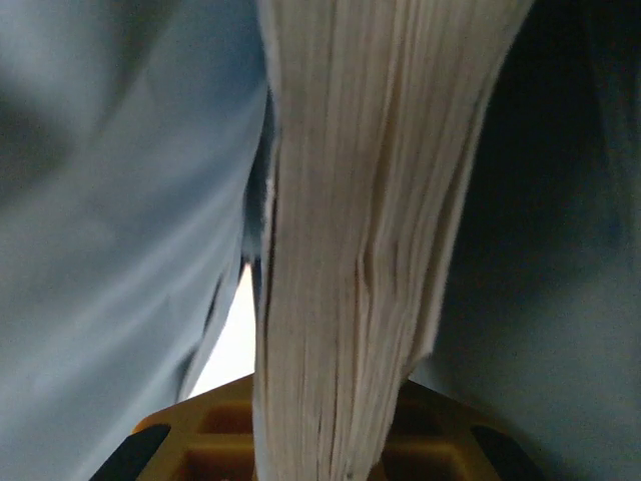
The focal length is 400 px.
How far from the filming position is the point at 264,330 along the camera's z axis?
0.054 meters

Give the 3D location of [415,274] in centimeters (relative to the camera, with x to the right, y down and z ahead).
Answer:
(1.4, 0.5, 5.5)

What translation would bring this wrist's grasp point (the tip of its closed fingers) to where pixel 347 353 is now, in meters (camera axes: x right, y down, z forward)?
(0.003, -0.018, -0.039)

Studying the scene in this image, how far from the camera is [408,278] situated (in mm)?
55

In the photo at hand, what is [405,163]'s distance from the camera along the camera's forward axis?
5.1 cm

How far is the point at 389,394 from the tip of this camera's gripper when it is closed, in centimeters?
4.0

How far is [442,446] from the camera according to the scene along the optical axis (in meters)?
0.059

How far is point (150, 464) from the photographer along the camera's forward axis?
0.178 ft

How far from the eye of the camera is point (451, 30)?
0.047 meters

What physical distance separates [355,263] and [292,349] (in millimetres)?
15

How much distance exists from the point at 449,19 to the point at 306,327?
42 millimetres

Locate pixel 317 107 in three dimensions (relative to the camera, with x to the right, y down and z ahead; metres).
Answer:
(0.000, -0.016, 0.048)

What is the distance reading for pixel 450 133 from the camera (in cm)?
5.1

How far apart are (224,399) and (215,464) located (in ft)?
0.044

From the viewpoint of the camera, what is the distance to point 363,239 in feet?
0.172

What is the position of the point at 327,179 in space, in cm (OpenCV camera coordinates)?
(0.1, -0.7, 5.0)

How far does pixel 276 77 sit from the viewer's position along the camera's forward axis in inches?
1.84
